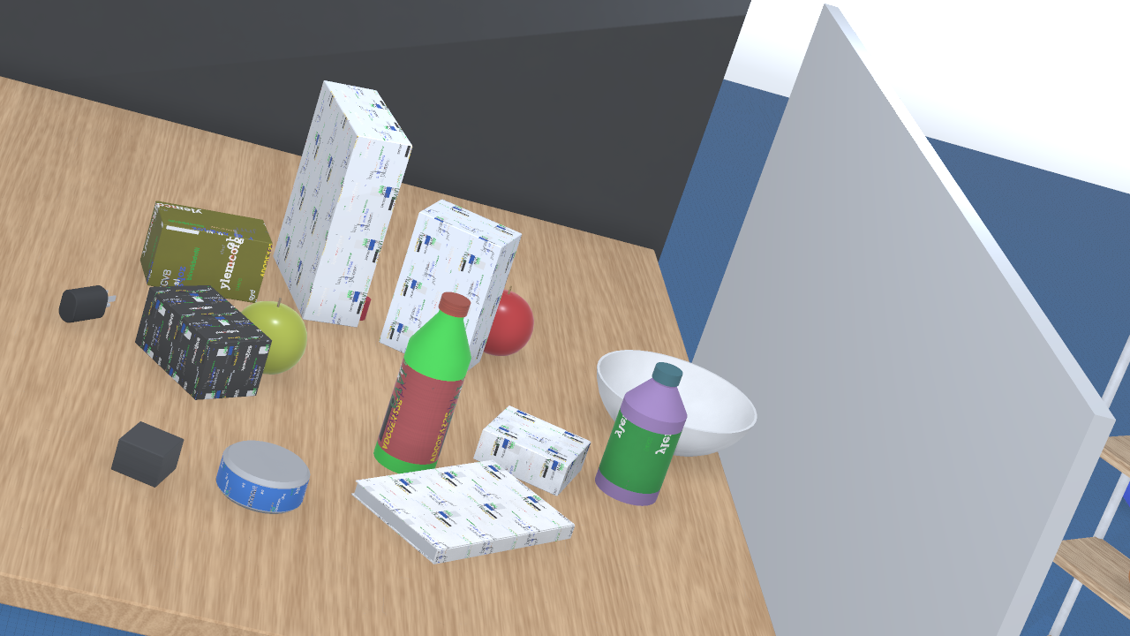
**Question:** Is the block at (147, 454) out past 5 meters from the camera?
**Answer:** no

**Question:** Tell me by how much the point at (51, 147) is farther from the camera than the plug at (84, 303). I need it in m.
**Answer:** 0.43 meters

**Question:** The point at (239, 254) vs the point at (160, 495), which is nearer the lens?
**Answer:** the point at (160, 495)

